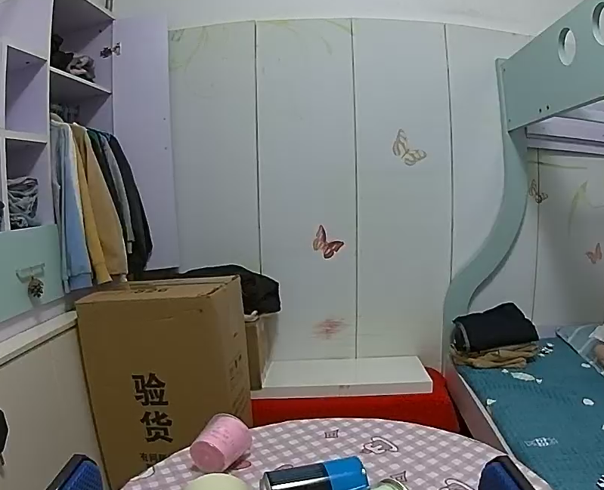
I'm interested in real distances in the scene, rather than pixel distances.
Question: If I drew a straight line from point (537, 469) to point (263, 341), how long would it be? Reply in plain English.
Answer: Point (537, 469) and point (263, 341) sit about 111 centimeters from each other.

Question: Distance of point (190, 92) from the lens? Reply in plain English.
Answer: Point (190, 92) lies at roughly 184 centimeters from the camera.

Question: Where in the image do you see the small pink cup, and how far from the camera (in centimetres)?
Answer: (220, 442), 55 centimeters

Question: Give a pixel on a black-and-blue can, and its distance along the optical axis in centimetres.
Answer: (314, 485), 43 centimeters

